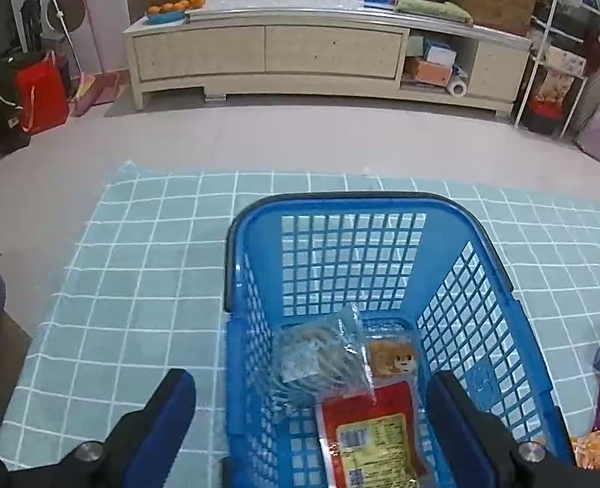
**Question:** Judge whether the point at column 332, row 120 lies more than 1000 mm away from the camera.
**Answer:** Yes

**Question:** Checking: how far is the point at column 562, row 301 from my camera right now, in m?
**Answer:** About 0.363 m

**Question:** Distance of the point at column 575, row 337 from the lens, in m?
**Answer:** About 0.330 m

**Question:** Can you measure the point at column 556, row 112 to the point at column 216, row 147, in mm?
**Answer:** About 1506 mm

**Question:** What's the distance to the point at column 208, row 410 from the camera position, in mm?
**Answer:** About 281 mm

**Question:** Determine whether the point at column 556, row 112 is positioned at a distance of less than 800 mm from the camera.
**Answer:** No

